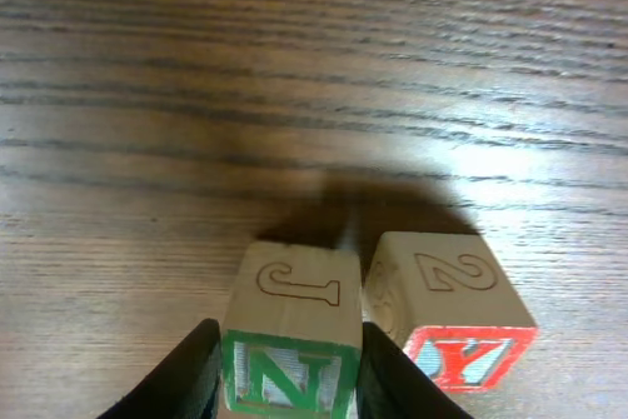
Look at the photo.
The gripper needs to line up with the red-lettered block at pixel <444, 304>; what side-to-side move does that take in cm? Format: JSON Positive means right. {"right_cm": 3.6}
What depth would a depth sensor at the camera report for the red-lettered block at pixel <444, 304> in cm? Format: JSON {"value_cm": 9.2}
